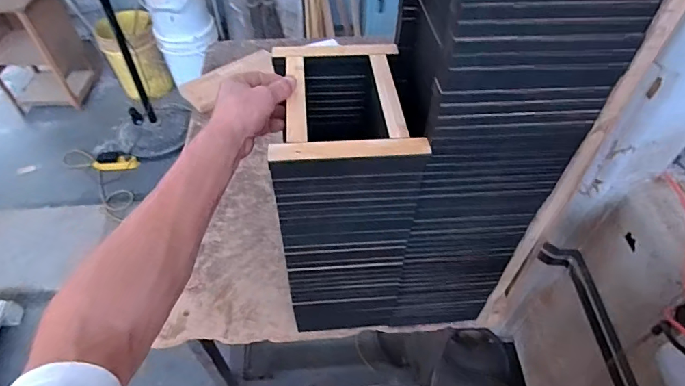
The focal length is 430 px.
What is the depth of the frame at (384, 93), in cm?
55.4
